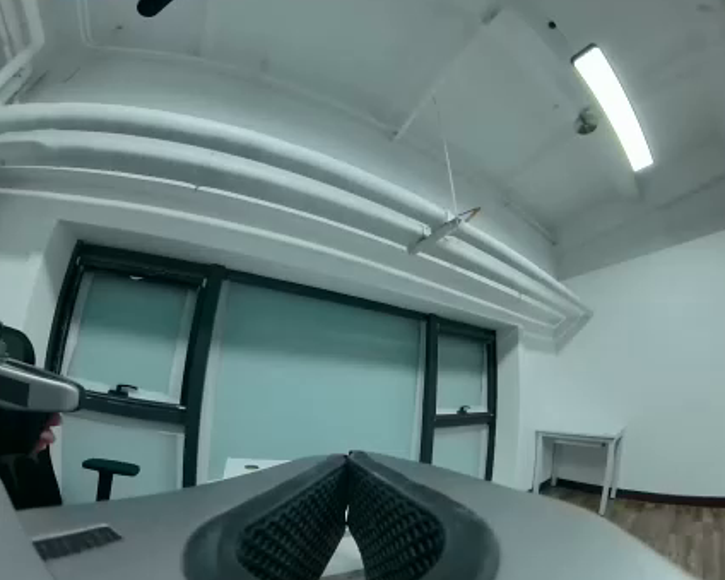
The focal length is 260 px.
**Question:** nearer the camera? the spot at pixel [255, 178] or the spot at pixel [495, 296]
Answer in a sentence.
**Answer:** Out of the spot at pixel [255, 178] and the spot at pixel [495, 296], closest to the camera is the spot at pixel [255, 178].

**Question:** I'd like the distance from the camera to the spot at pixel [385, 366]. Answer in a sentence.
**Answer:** The depth at the spot at pixel [385, 366] is 1.94 m.

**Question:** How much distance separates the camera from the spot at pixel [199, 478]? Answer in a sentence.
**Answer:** The camera sees the spot at pixel [199, 478] at a depth of 1.11 m.

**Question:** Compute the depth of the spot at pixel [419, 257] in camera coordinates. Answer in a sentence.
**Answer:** The spot at pixel [419, 257] appears at a camera distance of 1.86 m.

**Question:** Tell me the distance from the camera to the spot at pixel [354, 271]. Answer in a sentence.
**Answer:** The spot at pixel [354, 271] has a depth from the camera of 1.64 m.

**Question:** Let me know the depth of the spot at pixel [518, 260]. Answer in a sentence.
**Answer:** The depth of the spot at pixel [518, 260] is 1.68 m.

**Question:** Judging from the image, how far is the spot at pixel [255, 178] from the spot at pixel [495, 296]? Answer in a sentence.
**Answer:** The Euclidean distance from the spot at pixel [255, 178] to the spot at pixel [495, 296] measures 2.13 m.

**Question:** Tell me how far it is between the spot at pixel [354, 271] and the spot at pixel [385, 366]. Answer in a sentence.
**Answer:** distance from the spot at pixel [354, 271] to the spot at pixel [385, 366] is roughly 0.81 m

